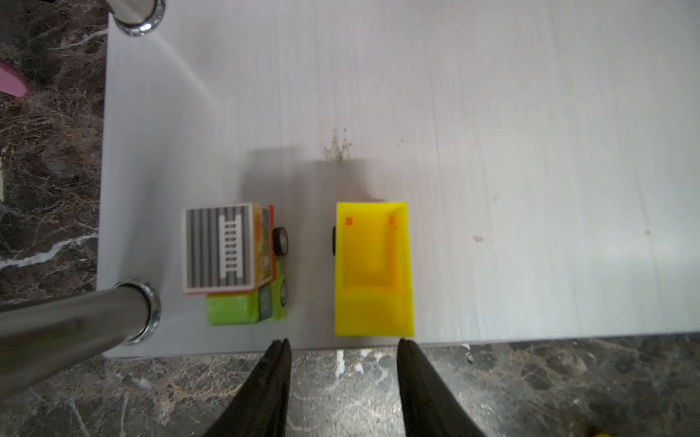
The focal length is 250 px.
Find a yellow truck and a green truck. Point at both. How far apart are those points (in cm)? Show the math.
Yellow truck: pixel (372, 268), depth ≈ 9.0 cm
Green truck: pixel (234, 261), depth ≈ 8.5 cm
Offset across the image ≈ 4.8 cm
Depth offset = 9.0 − 8.5 = 0.5 cm
Distance = √(offset across the image² + depth offset²) = √(4.8² + 0.5²) = 4.8 cm
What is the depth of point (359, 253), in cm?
9.1
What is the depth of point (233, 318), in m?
0.09
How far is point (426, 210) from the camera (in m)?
0.12
